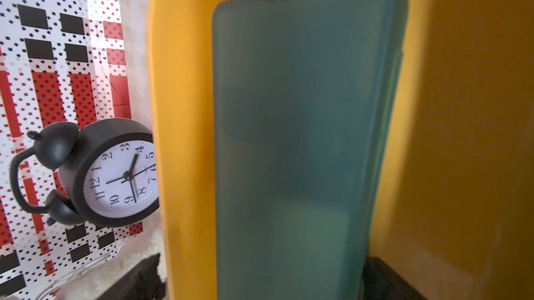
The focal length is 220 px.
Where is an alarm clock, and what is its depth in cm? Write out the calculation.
Location: (102, 158)
Edges: (80, 130), (86, 220)
Apparent size = √((86 − 80)² + (220 − 130)²) = 90 px
Physical size ≈ 7.1 cm
Distance from the camera = focal length × physical size ÷ apparent size = 220 × 7.1 ÷ 90 = 17.4 cm
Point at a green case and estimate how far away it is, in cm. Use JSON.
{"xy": [308, 40], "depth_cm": 6.8}
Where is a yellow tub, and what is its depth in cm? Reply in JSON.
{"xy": [469, 230], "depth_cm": 9.1}
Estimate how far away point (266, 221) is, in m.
0.094
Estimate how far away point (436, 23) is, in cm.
8.5
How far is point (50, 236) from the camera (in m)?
0.286
